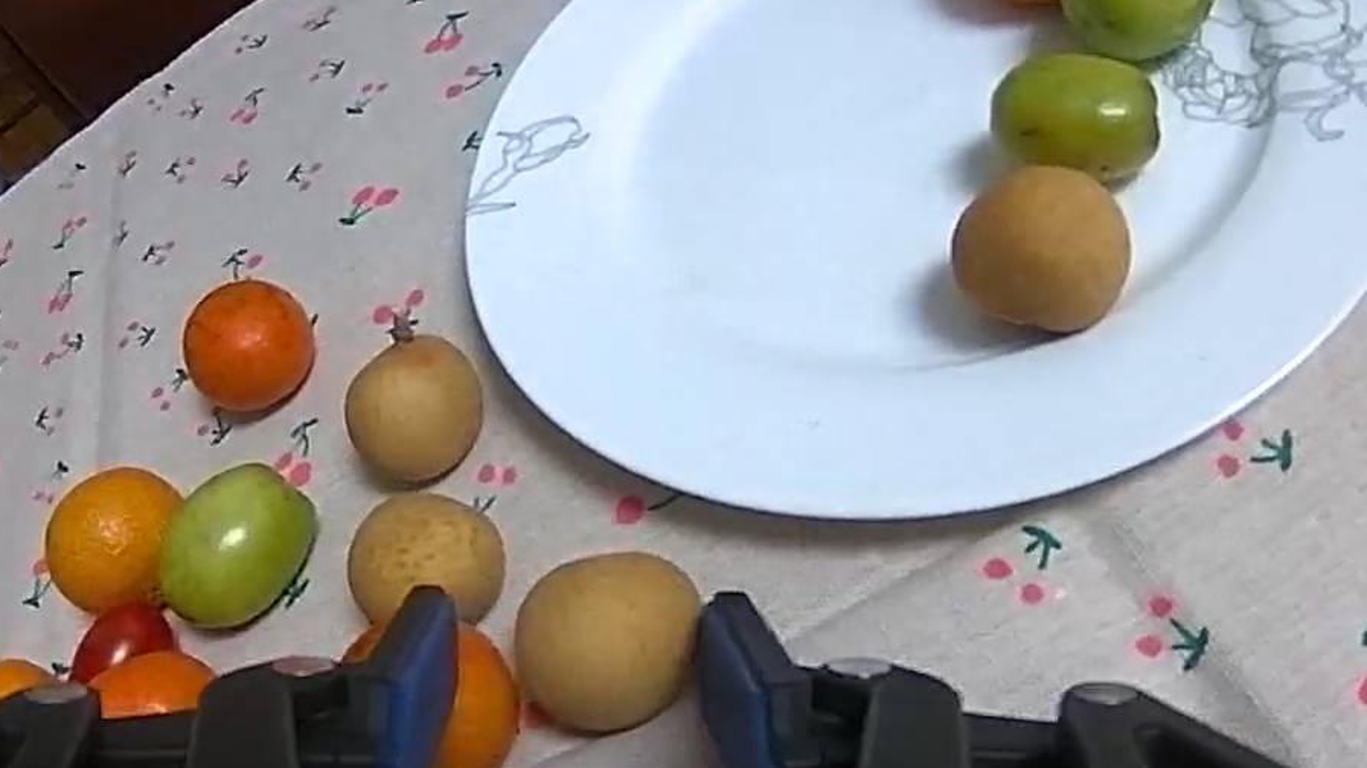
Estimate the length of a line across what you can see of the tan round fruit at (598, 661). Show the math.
True size ≈ 2.9 cm
Endpoints: (587, 732), (617, 553)
Size in pixels = sqrt((617 - 587)^2 + (732 - 553)^2) = 181 px
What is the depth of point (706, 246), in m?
0.228
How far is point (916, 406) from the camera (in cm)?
17.7
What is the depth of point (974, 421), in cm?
17.0
